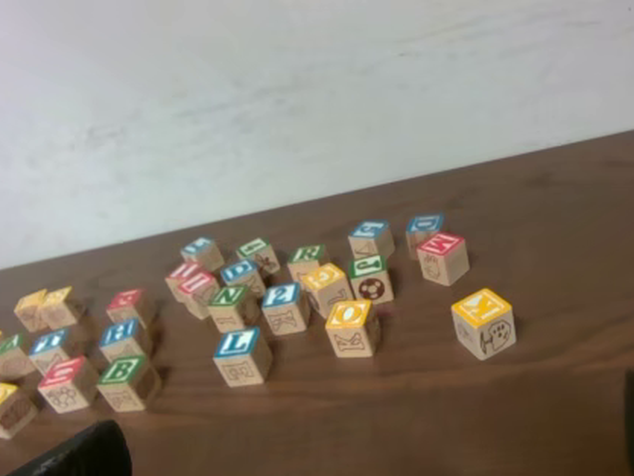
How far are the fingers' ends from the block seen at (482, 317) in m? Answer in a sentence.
The block seen at (482, 317) sits 0.240 m from the gripper's fingertips.
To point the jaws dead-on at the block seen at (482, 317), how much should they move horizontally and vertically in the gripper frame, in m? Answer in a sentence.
The in-plane displacement from the gripper axis to the block seen at (482, 317) amounts to 0.077 m right and 0.089 m down.
